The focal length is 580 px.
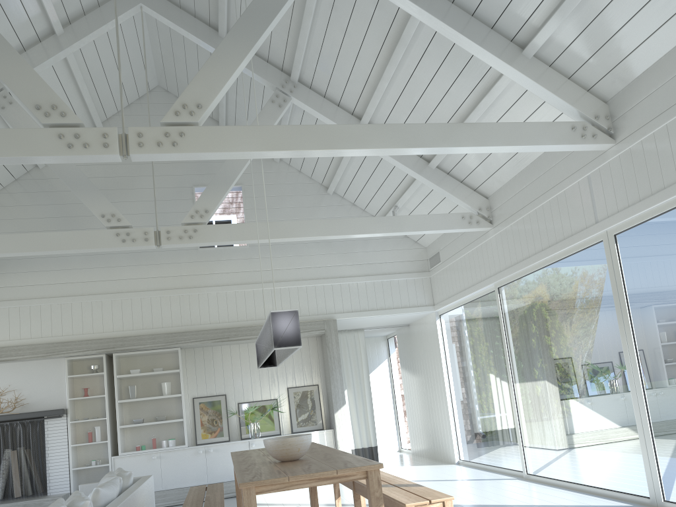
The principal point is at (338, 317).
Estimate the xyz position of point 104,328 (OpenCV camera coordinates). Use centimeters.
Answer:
(-334, 16, 834)

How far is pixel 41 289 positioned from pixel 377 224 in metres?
4.90

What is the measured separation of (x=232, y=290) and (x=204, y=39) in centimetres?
344

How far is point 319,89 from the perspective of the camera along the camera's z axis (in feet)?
23.0

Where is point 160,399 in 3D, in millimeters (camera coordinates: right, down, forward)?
(-2649, 1221, 8696)

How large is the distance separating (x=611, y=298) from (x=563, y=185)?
1259mm

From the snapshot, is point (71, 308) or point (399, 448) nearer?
point (71, 308)

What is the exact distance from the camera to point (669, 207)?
177 inches

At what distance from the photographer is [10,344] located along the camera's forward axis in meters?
8.04

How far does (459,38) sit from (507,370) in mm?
3932

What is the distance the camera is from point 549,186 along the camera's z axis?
19.6ft

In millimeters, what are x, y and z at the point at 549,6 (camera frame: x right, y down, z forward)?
(1639, -2409, 4507)

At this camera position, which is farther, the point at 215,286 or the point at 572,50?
the point at 215,286

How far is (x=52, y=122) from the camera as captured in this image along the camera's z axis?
4.08m

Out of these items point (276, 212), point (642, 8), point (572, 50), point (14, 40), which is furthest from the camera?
point (276, 212)

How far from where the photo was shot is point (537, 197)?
20.4 feet

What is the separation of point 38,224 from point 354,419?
5.84 m

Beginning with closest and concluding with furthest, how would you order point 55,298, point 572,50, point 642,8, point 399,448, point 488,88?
point 642,8, point 572,50, point 488,88, point 55,298, point 399,448

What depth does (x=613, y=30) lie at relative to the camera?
14.5 feet

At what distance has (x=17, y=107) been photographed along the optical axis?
6.33 metres

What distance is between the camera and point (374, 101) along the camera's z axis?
6558 mm

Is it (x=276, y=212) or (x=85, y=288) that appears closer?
(x=85, y=288)

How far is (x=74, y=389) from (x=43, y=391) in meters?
0.46
